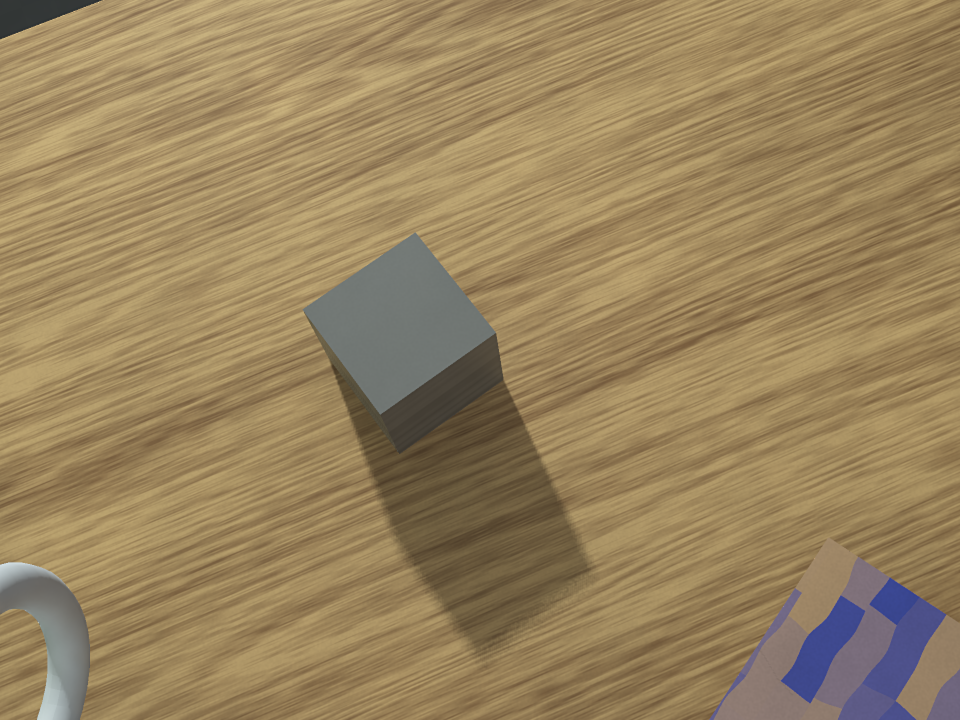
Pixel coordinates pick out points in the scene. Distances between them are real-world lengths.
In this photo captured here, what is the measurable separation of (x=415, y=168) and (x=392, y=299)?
0.069 m

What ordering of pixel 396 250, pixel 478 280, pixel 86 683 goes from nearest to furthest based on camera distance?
pixel 86 683
pixel 396 250
pixel 478 280

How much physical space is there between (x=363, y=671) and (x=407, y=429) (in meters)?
0.064

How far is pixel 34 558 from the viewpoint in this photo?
338 mm

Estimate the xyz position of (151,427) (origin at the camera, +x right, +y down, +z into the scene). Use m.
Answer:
(-0.094, 0.019, 0.349)

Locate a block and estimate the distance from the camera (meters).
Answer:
(407,342), 0.313 meters

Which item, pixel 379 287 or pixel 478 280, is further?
pixel 478 280

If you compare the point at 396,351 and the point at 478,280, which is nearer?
the point at 396,351

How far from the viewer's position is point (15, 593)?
0.256 m

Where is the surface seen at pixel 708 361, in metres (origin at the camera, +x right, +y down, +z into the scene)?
(0.064, 0.000, 0.343)

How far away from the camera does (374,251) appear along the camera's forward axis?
1.190 feet

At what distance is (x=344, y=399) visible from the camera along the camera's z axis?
0.347 meters

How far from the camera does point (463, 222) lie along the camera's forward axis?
364 millimetres

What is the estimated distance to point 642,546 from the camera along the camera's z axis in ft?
1.072

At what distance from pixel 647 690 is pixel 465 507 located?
6.8 cm

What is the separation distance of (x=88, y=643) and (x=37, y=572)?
1.42 inches

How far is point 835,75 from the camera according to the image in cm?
37.2

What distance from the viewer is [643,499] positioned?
0.331 metres
